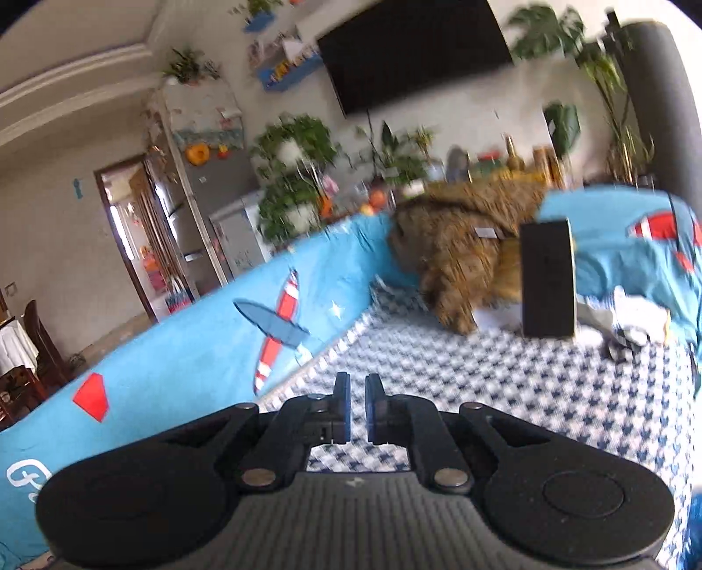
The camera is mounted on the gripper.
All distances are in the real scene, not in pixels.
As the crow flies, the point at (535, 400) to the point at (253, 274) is 0.46m.
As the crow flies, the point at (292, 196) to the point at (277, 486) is 1.67m.
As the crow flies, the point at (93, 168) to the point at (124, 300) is 1.79m.
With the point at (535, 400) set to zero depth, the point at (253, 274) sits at 0.23m.
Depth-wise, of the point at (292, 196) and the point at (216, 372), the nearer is the point at (216, 372).
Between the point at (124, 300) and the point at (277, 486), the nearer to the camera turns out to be the point at (277, 486).
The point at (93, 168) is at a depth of 2.88m.
